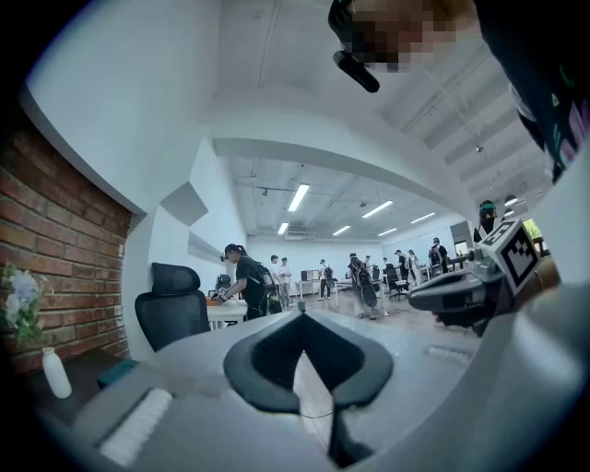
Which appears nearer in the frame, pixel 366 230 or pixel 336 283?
pixel 336 283

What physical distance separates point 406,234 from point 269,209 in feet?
18.308

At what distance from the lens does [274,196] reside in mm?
3559

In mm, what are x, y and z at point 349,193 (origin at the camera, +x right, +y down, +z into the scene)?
(1394, -1284, 3518)

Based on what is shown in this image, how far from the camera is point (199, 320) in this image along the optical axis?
2.270 ft

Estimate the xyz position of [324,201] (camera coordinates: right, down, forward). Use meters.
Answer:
(0.780, -1.143, 3.927)

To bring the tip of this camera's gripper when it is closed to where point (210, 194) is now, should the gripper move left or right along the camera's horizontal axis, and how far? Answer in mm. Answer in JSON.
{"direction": "left", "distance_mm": 708}

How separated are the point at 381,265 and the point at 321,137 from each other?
5.707m

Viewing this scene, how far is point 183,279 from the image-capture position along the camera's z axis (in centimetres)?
64.5

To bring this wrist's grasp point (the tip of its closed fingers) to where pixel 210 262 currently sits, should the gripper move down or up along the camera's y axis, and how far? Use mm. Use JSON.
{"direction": "down", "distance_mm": 283}

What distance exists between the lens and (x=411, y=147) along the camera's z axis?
1.752 metres

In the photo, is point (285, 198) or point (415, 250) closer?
point (285, 198)

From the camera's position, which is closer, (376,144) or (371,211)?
(376,144)

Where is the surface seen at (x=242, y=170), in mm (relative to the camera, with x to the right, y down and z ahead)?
(-1111, -1418, 2506)

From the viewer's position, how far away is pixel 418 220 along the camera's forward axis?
15.491 ft

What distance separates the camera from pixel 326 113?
4.119 ft

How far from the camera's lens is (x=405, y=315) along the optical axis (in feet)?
8.097

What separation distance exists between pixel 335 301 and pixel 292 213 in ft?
11.282

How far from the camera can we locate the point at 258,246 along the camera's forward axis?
511.9 centimetres

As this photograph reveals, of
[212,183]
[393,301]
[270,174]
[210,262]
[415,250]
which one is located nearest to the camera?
[212,183]

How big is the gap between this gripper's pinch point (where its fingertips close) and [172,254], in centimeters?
98.1

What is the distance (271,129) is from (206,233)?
4.101 feet

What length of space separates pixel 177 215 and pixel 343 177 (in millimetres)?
3169

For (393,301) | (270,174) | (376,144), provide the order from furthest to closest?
(393,301), (270,174), (376,144)

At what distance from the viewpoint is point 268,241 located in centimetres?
521.5

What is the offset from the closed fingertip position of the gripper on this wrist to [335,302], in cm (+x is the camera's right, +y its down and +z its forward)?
(127.7, 212.7, 441.9)

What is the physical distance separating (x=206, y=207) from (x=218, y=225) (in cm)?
101.5
